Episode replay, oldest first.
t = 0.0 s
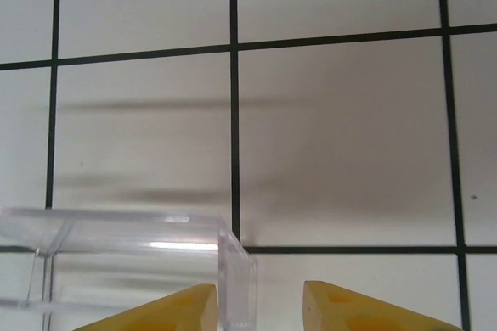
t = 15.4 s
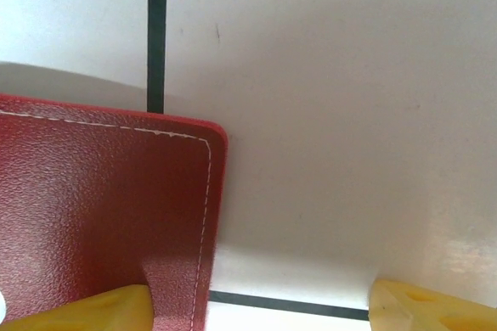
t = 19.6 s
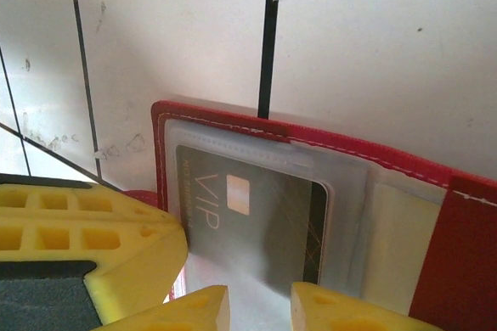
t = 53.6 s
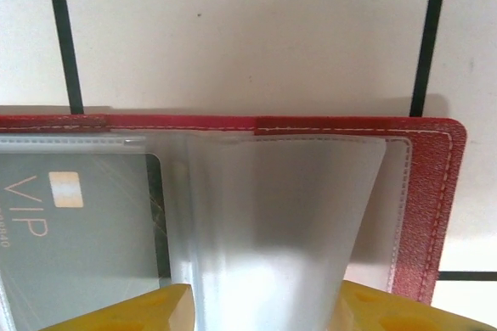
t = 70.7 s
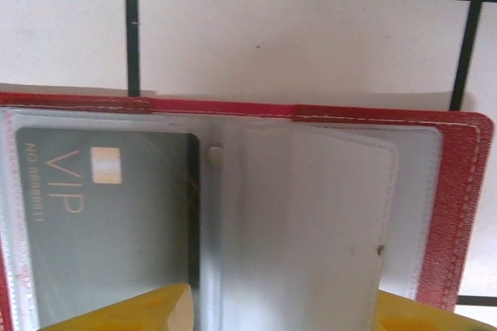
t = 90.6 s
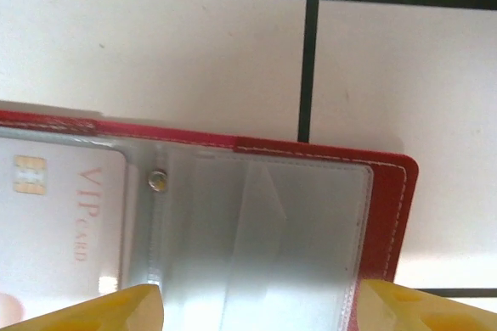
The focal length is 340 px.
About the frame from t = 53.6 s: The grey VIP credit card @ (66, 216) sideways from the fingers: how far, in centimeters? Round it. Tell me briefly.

Something like 6 centimeters to the left.

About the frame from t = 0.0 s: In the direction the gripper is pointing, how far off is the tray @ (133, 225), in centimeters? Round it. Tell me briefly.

7 centimeters more.

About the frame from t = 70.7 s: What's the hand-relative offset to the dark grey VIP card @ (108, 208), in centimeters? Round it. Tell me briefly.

Head 5 centimeters to the left, 2 centimeters up and 2 centimeters forward.

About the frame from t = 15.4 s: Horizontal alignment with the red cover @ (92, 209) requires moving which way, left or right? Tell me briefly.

For the red cover @ (92, 209), it's left.

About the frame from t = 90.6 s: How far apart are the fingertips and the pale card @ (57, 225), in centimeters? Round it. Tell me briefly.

7 centimeters.

